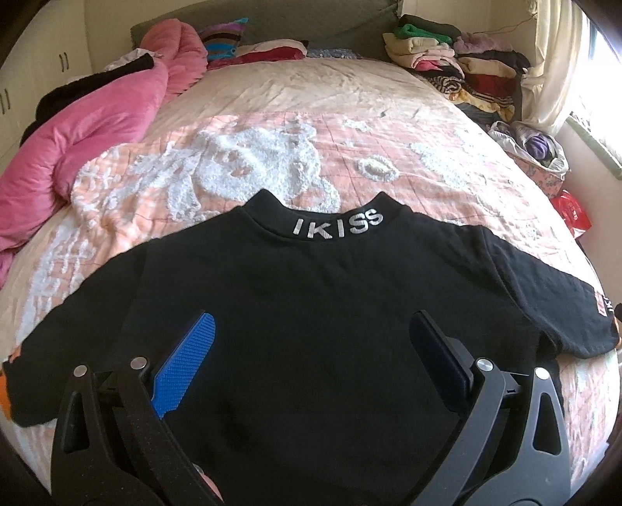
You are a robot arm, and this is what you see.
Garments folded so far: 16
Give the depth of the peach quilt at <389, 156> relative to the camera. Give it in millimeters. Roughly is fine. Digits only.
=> 343
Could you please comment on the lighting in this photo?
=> Bright daylight comes in from the window on the right.
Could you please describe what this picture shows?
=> A black top with lettering on its collar is spread out on a bed in front of two dark gripper jaws, with pillows, a rolled pink cover and a stack of folded fabrics around it.
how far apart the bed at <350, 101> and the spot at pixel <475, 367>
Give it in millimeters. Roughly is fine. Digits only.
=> 648
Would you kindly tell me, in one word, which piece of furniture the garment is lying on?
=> Bed
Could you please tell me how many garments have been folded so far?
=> 16 garments
